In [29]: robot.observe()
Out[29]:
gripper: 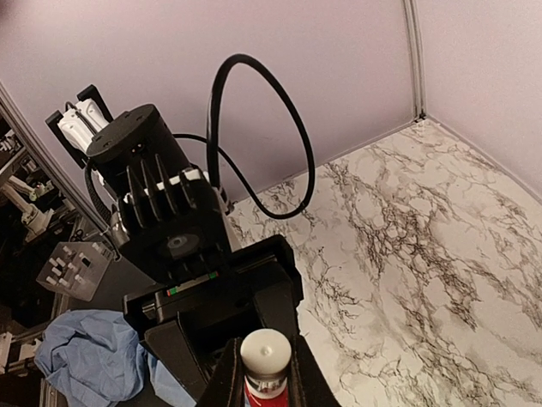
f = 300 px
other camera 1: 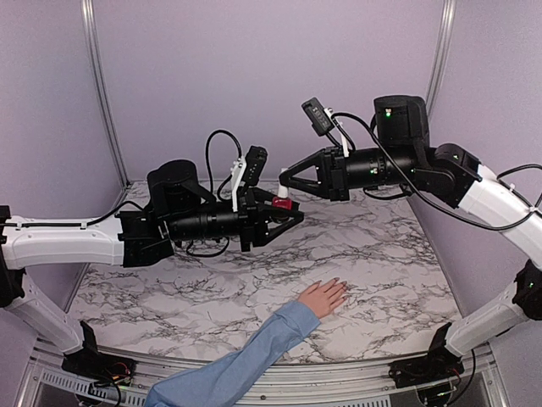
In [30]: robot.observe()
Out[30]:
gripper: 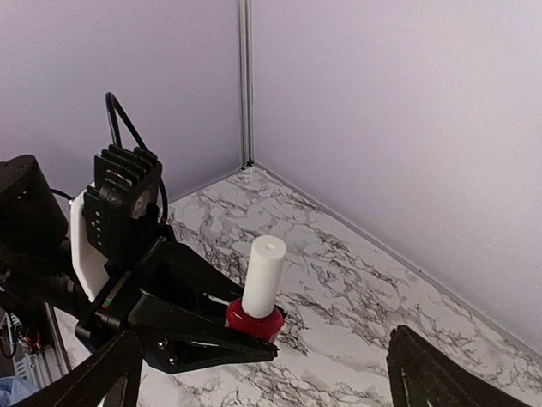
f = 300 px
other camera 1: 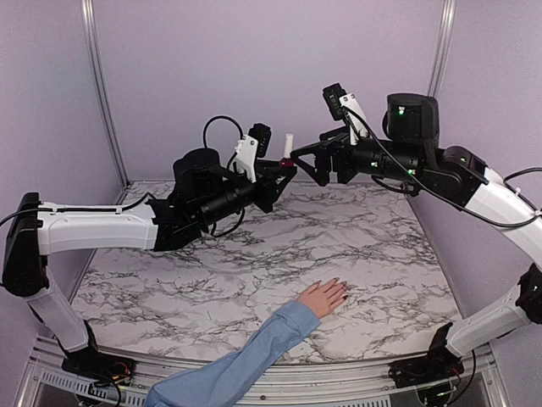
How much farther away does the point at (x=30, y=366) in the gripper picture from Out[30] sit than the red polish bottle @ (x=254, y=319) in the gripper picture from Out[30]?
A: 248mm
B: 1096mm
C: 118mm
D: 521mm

A

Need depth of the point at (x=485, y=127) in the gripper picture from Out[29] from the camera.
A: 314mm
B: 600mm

B

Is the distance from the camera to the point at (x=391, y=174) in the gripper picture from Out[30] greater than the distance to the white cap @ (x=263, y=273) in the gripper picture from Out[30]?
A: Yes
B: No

A

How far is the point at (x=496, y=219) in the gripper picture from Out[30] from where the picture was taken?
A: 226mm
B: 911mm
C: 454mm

C

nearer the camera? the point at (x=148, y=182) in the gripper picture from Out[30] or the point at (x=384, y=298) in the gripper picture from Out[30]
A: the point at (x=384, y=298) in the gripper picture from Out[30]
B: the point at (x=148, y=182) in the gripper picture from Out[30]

B

